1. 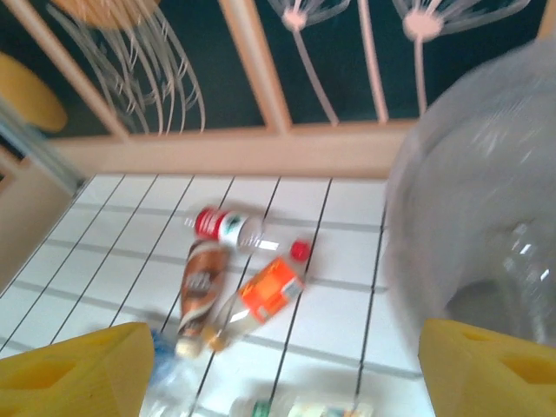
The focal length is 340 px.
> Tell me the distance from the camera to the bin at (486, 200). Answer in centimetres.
28.2 cm
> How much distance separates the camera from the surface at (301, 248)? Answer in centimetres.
49.1 cm
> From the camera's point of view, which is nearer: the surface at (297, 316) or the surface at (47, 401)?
the surface at (47, 401)
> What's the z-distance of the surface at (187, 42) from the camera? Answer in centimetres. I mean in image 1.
48.5 cm
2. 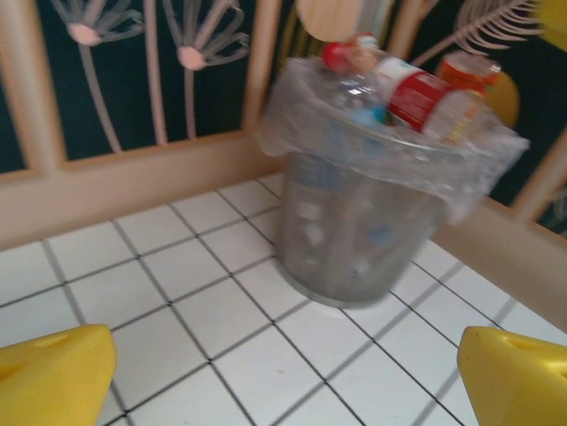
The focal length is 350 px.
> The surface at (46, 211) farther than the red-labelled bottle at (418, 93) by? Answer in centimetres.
14.1 cm
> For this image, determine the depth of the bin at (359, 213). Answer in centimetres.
40.7 cm
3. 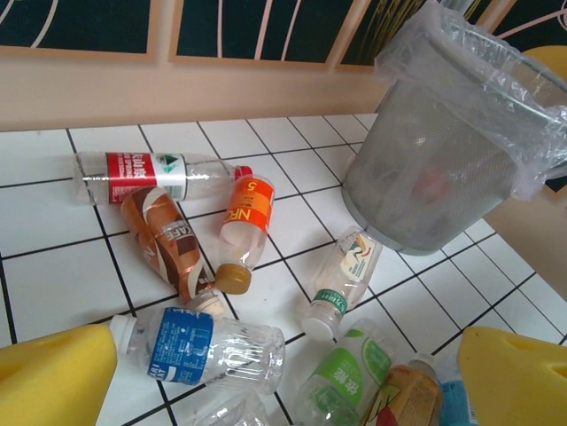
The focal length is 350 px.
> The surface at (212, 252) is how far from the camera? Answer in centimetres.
44.7 cm
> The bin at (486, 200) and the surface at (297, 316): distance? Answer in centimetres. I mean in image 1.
28.8 cm
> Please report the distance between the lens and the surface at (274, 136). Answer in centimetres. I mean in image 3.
66.1 cm
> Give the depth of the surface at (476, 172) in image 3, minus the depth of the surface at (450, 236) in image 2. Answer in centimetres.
-29.2 cm
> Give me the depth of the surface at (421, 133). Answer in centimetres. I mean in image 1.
21.9 cm
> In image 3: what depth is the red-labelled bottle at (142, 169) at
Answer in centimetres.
41.4 cm
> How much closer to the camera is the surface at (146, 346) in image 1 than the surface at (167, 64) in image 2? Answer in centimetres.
41.5 cm
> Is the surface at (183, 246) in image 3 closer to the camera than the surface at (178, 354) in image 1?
yes
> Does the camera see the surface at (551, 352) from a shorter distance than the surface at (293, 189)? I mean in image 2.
yes
